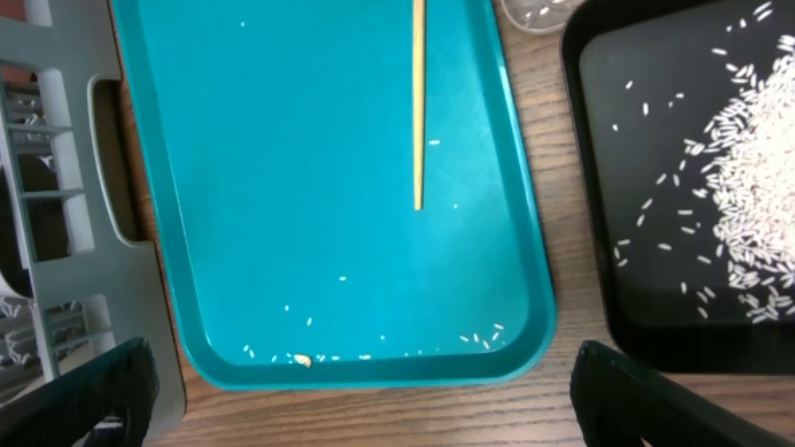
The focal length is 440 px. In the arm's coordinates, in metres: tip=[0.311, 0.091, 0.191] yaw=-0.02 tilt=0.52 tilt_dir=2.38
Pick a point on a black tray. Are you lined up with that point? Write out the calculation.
Black tray: pixel (644, 31)
Where the gripper would land: (485, 235)
Error right in the image ~ 0.081 m
Error up in the image ~ 0.116 m
Image right, in the arm's axes = (cos(yaw), sin(yaw)) = (cos(-0.02), sin(-0.02)) = (1.000, -0.020)
Image up, in the arm's axes = (-sin(yaw), cos(yaw)) = (0.020, 1.000)
Move = error right * image right + error up * image up = 0.081 * (1.000, -0.020) + 0.116 * (0.020, 1.000) = (0.083, 0.114) m
Target = tip + move = (0.311, 0.091) + (0.083, 0.114) = (0.394, 0.205) m
Length of the move = sqrt(0.083**2 + 0.114**2) = 0.141 m
Lined up (within 0.02 m)? 0.141 >= 0.02, so no
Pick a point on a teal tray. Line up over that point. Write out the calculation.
Teal tray: pixel (341, 278)
Where the gripper would land: (485, 235)
Error right in the image ~ -0.101 m
Error up in the image ~ -0.039 m
Image right, in the arm's axes = (cos(yaw), sin(yaw)) = (cos(-0.02), sin(-0.02)) = (1.000, -0.020)
Image up, in the arm's axes = (-sin(yaw), cos(yaw)) = (0.020, 1.000)
Move = error right * image right + error up * image up = -0.101 * (1.000, -0.020) + (-0.039) * (0.020, 1.000) = (-0.102, -0.037) m
Target = tip + move = (0.311, 0.091) + (-0.102, -0.037) = (0.209, 0.054) m
Length of the move = sqrt((-0.102)**2 + (-0.037)**2) = 0.109 m
Lined up already (within 0.02 m)? 0.109 >= 0.02, so no
